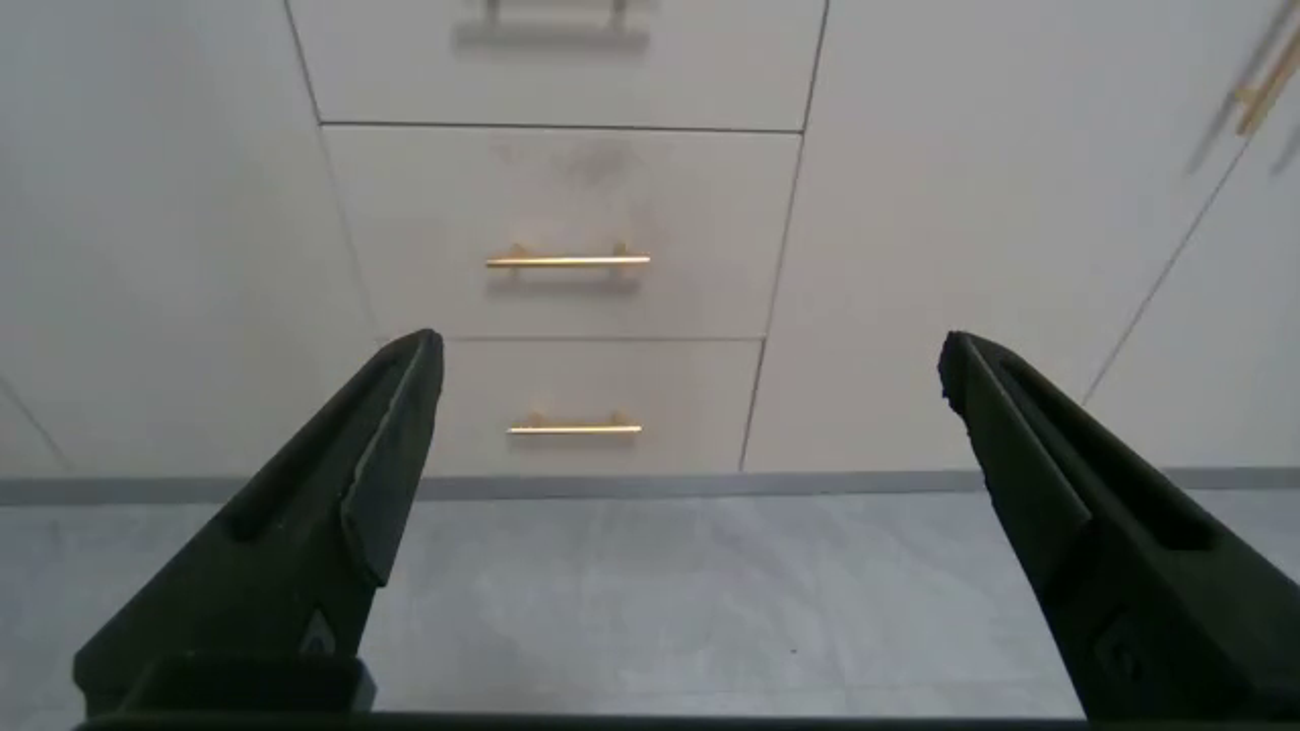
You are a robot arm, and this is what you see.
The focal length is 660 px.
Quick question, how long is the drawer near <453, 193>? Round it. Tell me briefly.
41 cm end to end.
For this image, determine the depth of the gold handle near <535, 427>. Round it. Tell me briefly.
Approximately 82 cm.
